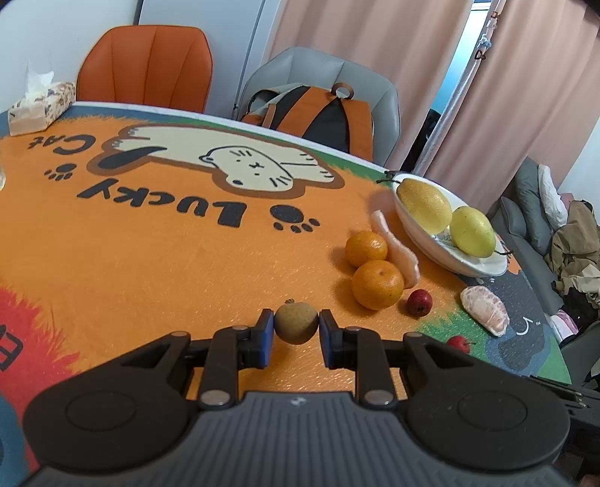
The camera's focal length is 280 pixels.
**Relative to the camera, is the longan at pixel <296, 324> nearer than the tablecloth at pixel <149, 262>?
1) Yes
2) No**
1

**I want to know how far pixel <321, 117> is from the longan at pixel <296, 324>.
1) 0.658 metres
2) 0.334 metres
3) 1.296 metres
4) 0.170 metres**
1

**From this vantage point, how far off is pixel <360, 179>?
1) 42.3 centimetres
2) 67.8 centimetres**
1

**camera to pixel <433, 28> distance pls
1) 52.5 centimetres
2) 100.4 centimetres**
2

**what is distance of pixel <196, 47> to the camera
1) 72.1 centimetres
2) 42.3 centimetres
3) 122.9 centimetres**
1

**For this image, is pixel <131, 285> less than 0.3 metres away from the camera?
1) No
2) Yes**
2

